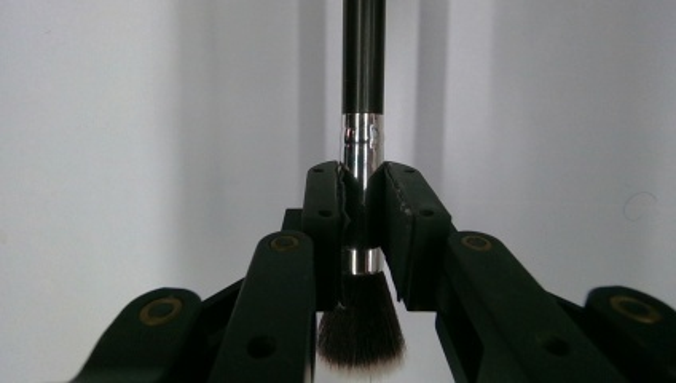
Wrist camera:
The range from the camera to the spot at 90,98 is 7 inches.
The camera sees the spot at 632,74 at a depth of 6 inches.
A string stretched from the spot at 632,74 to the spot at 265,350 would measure 8 inches.
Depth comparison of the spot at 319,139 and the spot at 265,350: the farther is the spot at 319,139.
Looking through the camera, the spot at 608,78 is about 6 inches away.
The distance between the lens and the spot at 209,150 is 7 inches.
